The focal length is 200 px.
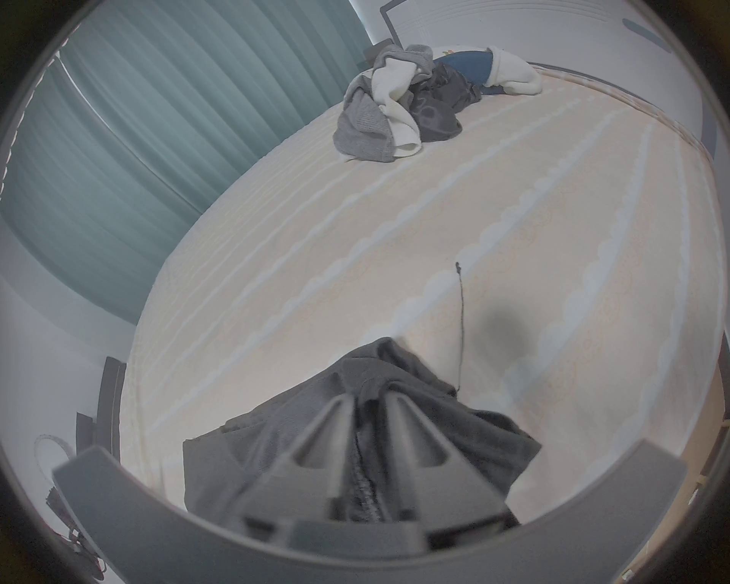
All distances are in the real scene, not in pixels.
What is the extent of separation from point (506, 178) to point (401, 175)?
0.377ft

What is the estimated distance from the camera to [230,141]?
0.933 meters

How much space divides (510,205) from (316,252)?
0.618ft

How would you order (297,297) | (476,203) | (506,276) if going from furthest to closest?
(297,297) → (476,203) → (506,276)

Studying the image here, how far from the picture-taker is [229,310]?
230 millimetres

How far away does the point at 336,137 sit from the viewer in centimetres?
29.3

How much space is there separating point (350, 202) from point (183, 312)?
40.9 cm

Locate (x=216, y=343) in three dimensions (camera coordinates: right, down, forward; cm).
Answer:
(-19.1, 6.5, 21.2)

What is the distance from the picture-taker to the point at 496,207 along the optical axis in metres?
0.138

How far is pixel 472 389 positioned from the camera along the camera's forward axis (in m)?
0.093

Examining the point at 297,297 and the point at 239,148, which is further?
the point at 239,148

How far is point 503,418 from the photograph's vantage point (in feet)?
0.261

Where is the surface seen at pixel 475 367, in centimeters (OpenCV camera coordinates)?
(6.2, 4.2, 9.8)

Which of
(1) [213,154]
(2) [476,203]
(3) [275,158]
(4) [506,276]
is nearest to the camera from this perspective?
(4) [506,276]

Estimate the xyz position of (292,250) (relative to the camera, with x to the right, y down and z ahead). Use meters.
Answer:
(-0.086, -0.050, 0.225)

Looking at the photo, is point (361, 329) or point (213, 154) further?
point (213, 154)

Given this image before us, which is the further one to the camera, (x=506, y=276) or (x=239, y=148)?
(x=239, y=148)

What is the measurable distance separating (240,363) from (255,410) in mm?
58

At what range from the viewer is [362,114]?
22.6 cm

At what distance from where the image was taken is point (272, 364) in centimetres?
15.8

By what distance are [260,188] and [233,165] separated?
3.387ft

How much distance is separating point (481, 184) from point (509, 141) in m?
0.106

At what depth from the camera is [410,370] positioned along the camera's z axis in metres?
0.108
